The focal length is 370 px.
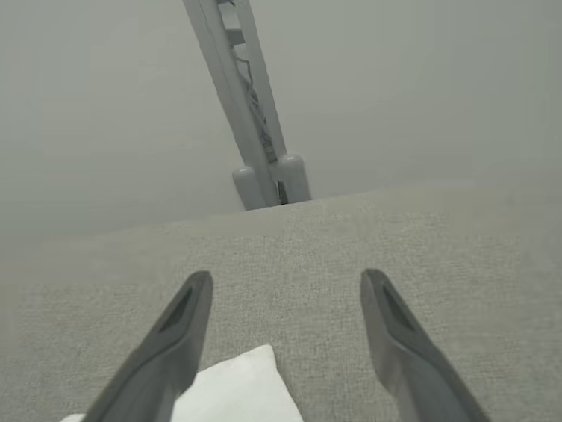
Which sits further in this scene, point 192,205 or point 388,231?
point 192,205

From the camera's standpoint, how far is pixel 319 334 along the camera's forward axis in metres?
0.209

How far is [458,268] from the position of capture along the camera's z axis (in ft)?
0.746

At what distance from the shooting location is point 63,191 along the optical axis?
2.045ft

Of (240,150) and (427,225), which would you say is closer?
(427,225)

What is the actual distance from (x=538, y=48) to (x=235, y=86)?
396 millimetres

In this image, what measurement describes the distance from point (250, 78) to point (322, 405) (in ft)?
1.433

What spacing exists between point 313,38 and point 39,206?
1.771 ft

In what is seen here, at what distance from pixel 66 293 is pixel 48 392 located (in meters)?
0.088

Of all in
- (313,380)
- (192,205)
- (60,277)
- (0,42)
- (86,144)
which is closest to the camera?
(313,380)

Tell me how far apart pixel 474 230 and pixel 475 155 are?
38.4 centimetres

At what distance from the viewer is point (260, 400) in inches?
7.20

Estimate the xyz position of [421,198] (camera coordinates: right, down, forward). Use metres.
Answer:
(0.111, -0.010, 0.293)

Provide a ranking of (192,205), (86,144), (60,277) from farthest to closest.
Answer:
1. (192,205)
2. (86,144)
3. (60,277)

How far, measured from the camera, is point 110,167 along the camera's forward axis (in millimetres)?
594

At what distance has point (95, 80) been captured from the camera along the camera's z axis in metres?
0.499

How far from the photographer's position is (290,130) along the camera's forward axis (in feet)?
1.849

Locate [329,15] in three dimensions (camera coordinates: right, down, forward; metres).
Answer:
(0.059, -0.239, 0.452)

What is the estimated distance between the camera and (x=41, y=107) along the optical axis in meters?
0.523

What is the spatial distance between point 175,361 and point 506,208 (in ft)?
0.862

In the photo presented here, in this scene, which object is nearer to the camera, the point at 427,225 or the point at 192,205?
the point at 427,225

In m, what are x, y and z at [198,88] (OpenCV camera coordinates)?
(-0.113, -0.169, 0.510)

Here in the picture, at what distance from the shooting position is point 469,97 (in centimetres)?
51.4
